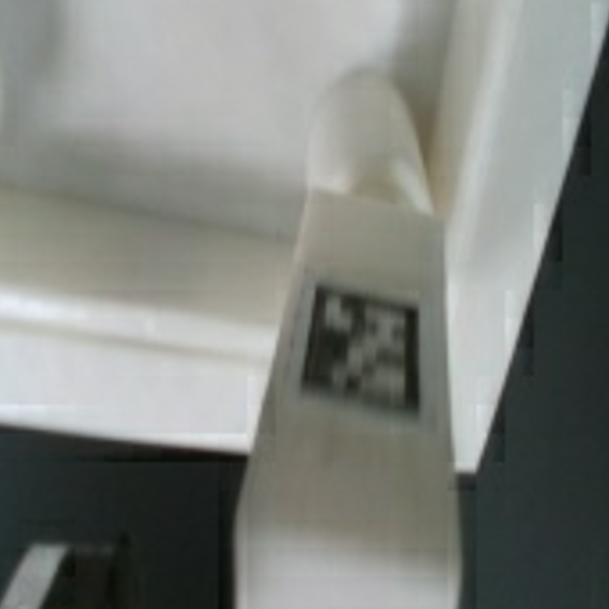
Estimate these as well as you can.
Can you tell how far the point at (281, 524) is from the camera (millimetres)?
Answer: Around 80 mm
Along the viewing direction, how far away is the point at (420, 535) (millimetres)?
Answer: Around 81 mm
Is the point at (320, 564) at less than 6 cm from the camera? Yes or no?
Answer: No
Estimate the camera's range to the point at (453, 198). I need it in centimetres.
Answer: Around 14.0 cm
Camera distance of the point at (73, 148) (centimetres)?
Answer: Around 15.9 cm
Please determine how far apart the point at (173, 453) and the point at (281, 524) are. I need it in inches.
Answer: Around 5.4 in
